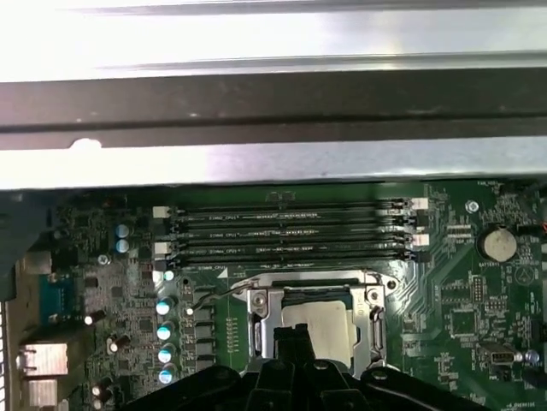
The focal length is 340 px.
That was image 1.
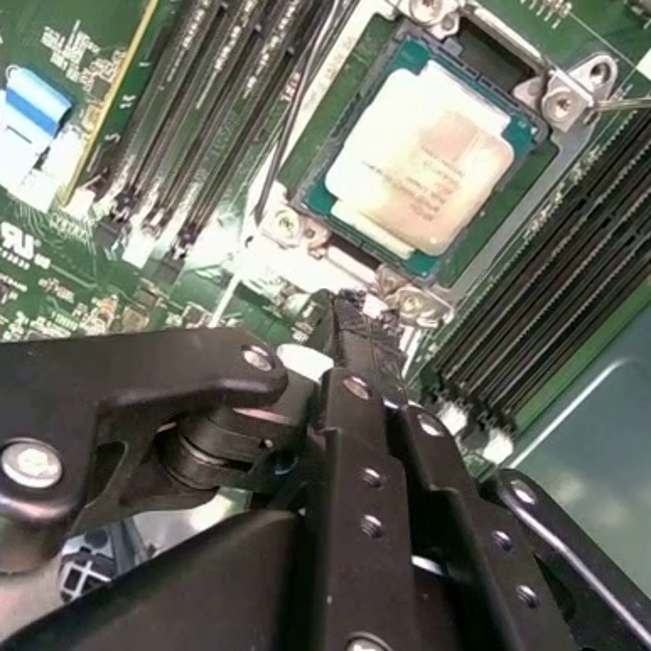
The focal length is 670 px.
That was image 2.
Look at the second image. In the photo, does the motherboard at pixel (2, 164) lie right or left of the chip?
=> left
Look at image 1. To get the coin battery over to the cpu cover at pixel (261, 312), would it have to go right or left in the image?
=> left
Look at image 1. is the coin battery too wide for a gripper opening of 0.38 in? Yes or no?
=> yes
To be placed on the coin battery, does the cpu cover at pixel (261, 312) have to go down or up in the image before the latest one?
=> up
